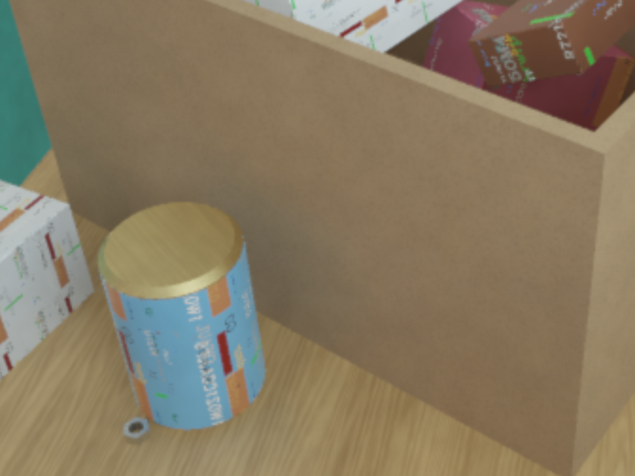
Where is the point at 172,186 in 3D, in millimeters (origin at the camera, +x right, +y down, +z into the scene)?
(-86, -32, 667)

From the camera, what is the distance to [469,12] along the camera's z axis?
2.196 ft

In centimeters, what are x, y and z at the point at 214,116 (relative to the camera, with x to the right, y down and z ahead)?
(-5.5, -6.7, 59.5)

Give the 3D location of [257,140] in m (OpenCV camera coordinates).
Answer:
(-0.031, -0.052, 0.581)

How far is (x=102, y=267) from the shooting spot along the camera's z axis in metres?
0.567

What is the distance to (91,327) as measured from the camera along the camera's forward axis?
69.0 cm

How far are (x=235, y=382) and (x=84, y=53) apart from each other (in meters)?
0.213

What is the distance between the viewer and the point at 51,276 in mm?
673

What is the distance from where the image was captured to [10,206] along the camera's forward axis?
0.667 metres

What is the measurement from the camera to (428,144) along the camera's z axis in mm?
491

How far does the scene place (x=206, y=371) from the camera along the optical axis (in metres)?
0.588

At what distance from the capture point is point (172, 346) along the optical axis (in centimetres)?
57.2

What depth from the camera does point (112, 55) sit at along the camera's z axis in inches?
24.75
